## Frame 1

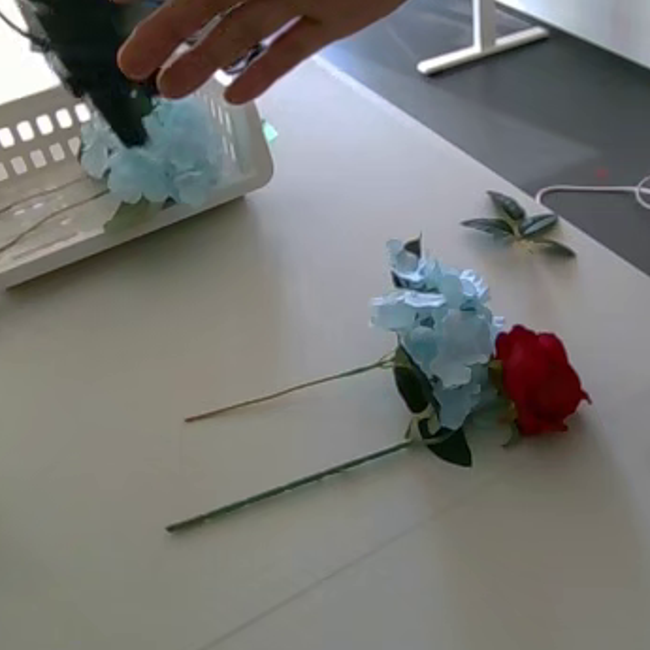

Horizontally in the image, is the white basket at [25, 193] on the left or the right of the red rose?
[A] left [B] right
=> [A] left
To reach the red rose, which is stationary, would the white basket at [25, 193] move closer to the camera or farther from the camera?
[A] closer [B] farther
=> [A] closer
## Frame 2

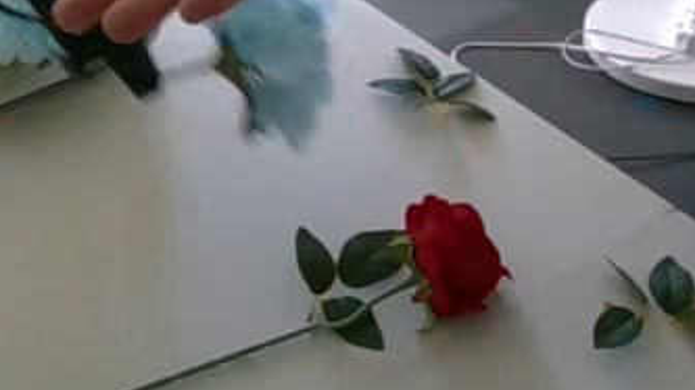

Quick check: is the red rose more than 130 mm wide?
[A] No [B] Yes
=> [A] No
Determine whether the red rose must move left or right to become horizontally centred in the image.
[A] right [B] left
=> [B] left
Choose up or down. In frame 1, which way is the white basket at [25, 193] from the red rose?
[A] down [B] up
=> [B] up
